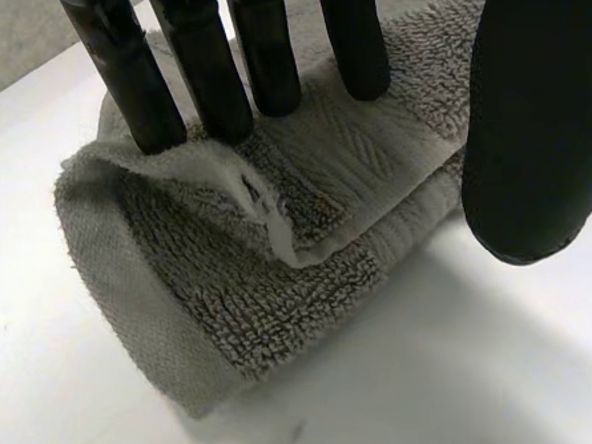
point [427, 372] z distance from camera = 0.153 metres
closer: point [36, 141] or point [579, 323] = point [579, 323]
dist point [427, 372] to point [579, 323] = 0.046 metres
camera-to-point [11, 230] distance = 0.339 metres
range to point [24, 77] = 0.610 metres
point [264, 423] distance from lens = 0.162 metres
point [524, 277] camera depth = 0.162 metres
